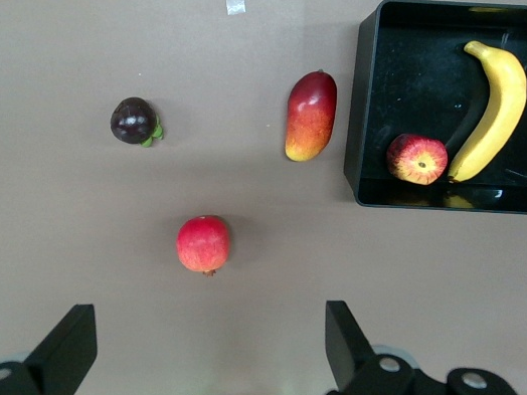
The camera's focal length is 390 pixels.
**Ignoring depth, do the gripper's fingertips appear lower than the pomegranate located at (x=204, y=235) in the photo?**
Yes

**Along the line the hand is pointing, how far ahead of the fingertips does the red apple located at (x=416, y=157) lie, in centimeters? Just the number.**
34.3

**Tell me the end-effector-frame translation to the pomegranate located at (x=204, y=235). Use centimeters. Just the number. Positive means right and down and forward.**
(-3.6, 6.9, 36.9)

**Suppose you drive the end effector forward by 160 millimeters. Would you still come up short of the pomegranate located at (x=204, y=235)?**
Yes

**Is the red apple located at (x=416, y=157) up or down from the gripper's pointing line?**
up

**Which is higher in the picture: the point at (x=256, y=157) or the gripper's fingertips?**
The point at (x=256, y=157)

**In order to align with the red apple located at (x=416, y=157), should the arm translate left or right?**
right

